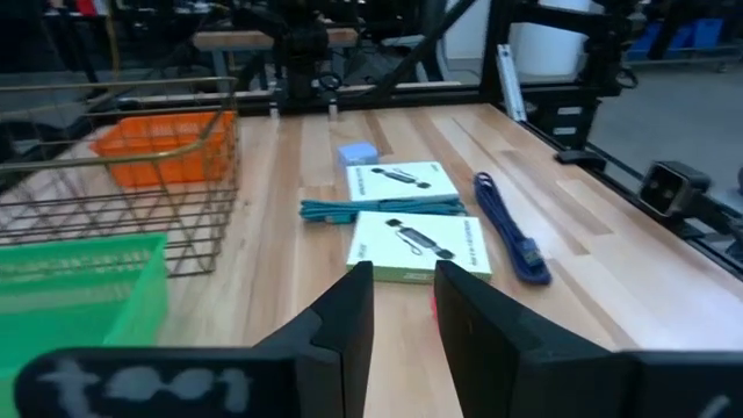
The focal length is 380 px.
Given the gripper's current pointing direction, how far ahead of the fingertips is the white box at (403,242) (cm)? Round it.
21 centimeters.
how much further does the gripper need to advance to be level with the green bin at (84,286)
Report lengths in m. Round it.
0.15 meters.
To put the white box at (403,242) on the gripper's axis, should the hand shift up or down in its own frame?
Down.
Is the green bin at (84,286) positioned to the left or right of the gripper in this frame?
Left.
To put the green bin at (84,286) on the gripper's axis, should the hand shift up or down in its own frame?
Down.
